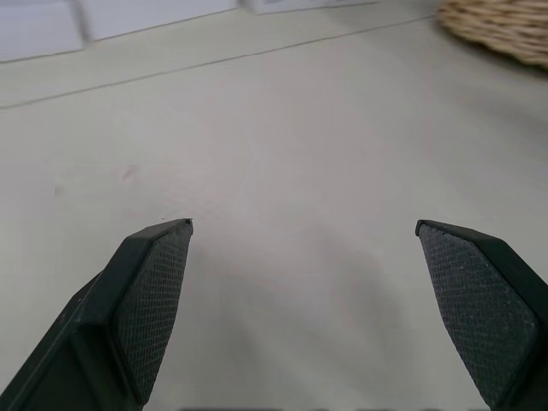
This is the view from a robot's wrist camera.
Operator: How far does the camera sit from point (365, 38)? Tell me briefly.
Robot: 13.0 inches from the camera.
Operator: distance from camera to point (325, 42)? Tell me briefly.
Robot: Roughly 12.4 inches from the viewpoint.
Operator: Depth to point (201, 64), please. Tell me briefly.
Robot: Depth: 10.3 inches.
